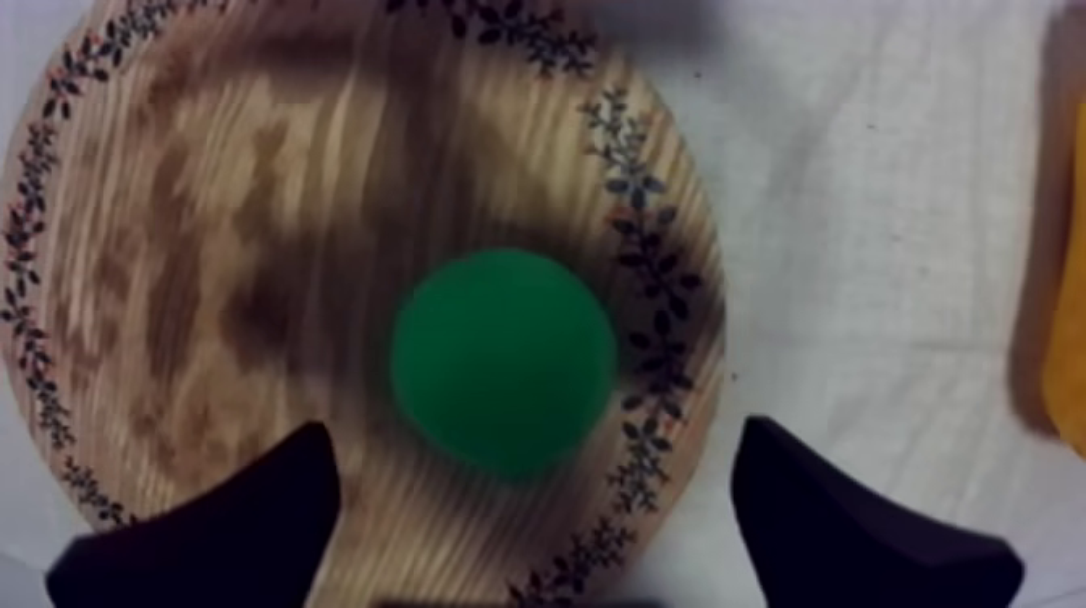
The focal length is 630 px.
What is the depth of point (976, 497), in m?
0.249
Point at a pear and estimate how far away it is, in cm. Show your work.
Pixel: (506, 361)
Edge pixels: (423, 279), (583, 439)
Size in the image = √((583 − 423)² + (439 − 279)²) = 226 px
True size ≈ 6.1 cm
Depth = focal length × true size ÷ size in the image = 630 × 6.1 ÷ 226 = 17.0 cm
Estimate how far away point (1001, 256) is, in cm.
21.8
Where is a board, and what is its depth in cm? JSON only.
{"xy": [228, 275], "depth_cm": 20.4}
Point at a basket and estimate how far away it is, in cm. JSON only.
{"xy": [1057, 348], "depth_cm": 21.7}
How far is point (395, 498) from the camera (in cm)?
22.6
